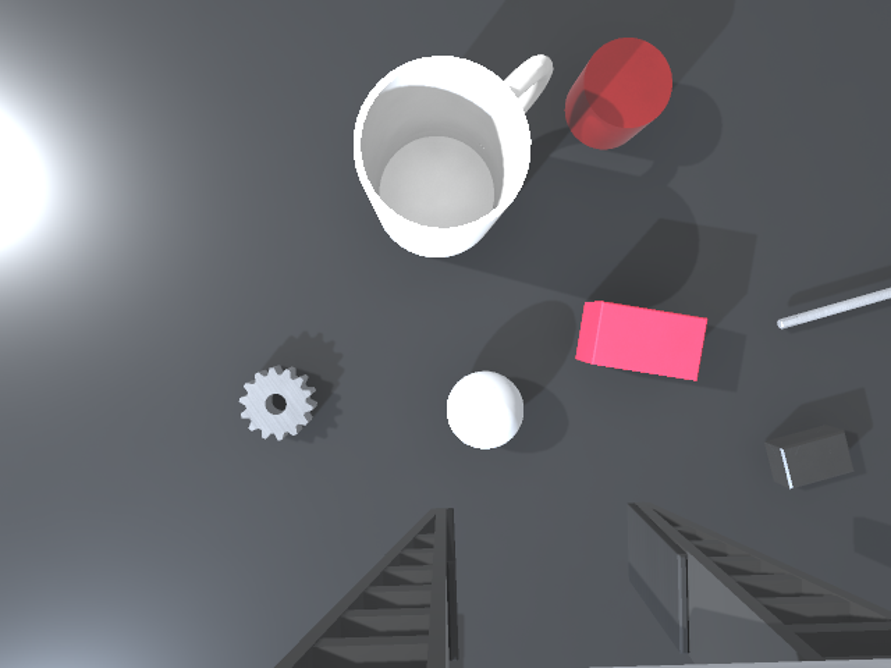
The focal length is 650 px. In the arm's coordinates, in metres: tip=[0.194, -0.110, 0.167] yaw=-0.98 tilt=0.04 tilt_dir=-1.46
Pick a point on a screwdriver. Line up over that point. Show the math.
Screwdriver: at (834, 308)
Spot straight below the gripper: (474, 411)
Offset right in the image ~ 0.210 m
Offset up in the image ~ 0.047 m
Image right, in the arm's axes = (cos(yaw), sin(yaw)) = (cos(-0.98), sin(-0.98)) = (0.557, -0.830)
Image up, in the arm's axes = (-sin(yaw), cos(yaw)) = (0.830, 0.557)
Move = offset right * image right + offset up * image up = 0.210 * (0.557, -0.830) + 0.047 * (0.830, 0.557) = (0.156, -0.148) m
Goal = tip + move = (0.194, -0.110) + (0.156, -0.148) = (0.350, -0.258) m
Length of the move = sqrt(0.156**2 + (-0.148)**2) = 0.215 m
Lined up before moving (within 0.02 m)? 0.215 >= 0.02, so no
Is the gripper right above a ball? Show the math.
Ball: at (485, 409)
Spot straight below the gripper: (474, 411)
Offset right in the image ~ 0.004 m
Offset up in the image ~ 0.001 m
Image right, in the arm's axes = (cos(yaw), sin(yaw)) = (cos(-0.98), sin(-0.98)) = (0.557, -0.830)
Image up, in the arm's axes = (-sin(yaw), cos(yaw)) = (0.830, 0.557)
Move = offset right * image right + offset up * image up = 0.004 * (0.557, -0.830) + 0.001 * (0.830, 0.557) = (0.003, -0.003) m
Goal = tip + move = (0.194, -0.110) + (0.003, -0.003) = (0.197, -0.113) m
Length of the move = sqrt(0.003**2 + (-0.003)**2) = 0.004 m
Lined up (within 0.02 m)? 0.004 < 0.02, so yes
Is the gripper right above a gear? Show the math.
Gear: at (266, 409)
Spot straight below the gripper: (474, 411)
Offset right in the image ~ -0.115 m
Offset up in the image ~ 0.001 m
Image right, in the arm's axes = (cos(yaw), sin(yaw)) = (cos(-0.98), sin(-0.98)) = (0.557, -0.830)
Image up, in the arm's axes = (-sin(yaw), cos(yaw)) = (0.830, 0.557)
Move = offset right * image right + offset up * image up = -0.115 * (0.557, -0.830) + 0.001 * (0.830, 0.557) = (-0.063, 0.096) m
Goal = tip + move = (0.194, -0.110) + (-0.063, 0.096) = (0.131, -0.014) m
Length of the move = sqrt((-0.063)**2 + 0.096**2) = 0.115 m
Lined up (within 0.02 m)? 0.115 >= 0.02, so no
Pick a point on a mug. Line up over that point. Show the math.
Mug: at (446, 149)
Spot straight below the gripper: (474, 411)
Offset right in the image ~ -0.010 m
Offset up in the image ~ 0.145 m
Image right, in the arm's axes = (cos(yaw), sin(yaw)) = (cos(-0.98), sin(-0.98)) = (0.557, -0.830)
Image up, in the arm's axes = (-sin(yaw), cos(yaw)) = (0.830, 0.557)
Move = offset right * image right + offset up * image up = -0.010 * (0.557, -0.830) + 0.145 * (0.830, 0.557) = (0.115, 0.089) m
Goal = tip + move = (0.194, -0.110) + (0.115, 0.089) = (0.309, -0.021) m
Length of the move = sqrt(0.115**2 + 0.089**2) = 0.145 m
Lined up before moving (within 0.02 m)? 0.145 >= 0.02, so no
